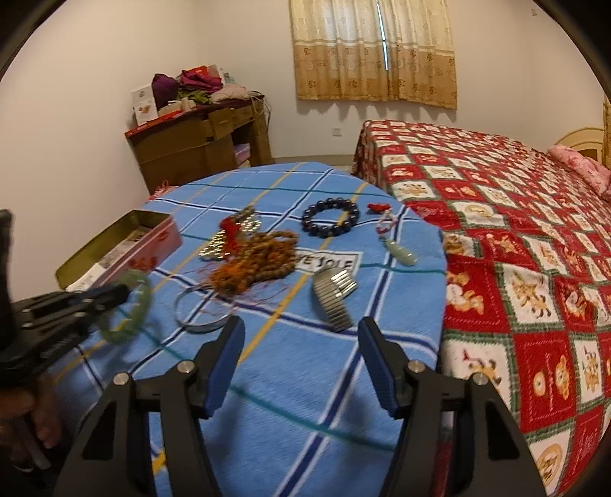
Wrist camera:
**Hey, which is nearer the camera, pixel (x=301, y=133) or pixel (x=288, y=278)?**
Pixel (x=288, y=278).

**Tell which is farther away: pixel (x=366, y=185) or pixel (x=427, y=172).**
Pixel (x=427, y=172).

**How far is it from pixel (x=301, y=133) over to pixel (x=443, y=175) (centimetres)?**
197.1 cm.

**which one is more distant pixel (x=328, y=255) or pixel (x=414, y=266)**
Pixel (x=328, y=255).

**Taking depth into account, what's the distance between pixel (x=414, y=266) and pixel (x=328, y=255) (centimetres)?**
9.3 cm.

**Pixel (x=443, y=175) is how far from the camera (centimetres)?**
40.8 cm.

**Give me the direct distance from pixel (x=427, y=172) to pixel (x=366, y=185). In centimetres, please.**
19.3 cm.

